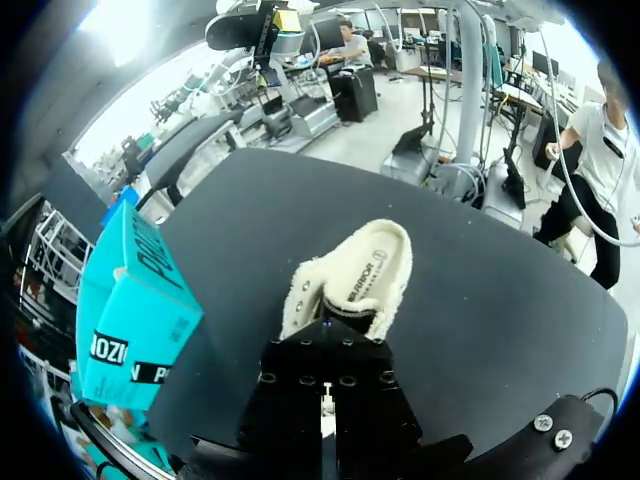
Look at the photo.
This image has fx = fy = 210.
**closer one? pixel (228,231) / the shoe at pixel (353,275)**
the shoe at pixel (353,275)

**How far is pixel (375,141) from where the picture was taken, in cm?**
168.0 cm

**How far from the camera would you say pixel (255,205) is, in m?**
0.395 m

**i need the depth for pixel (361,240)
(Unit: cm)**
23.6 cm

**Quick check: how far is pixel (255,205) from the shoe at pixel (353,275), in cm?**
26.2 cm

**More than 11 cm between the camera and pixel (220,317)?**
yes

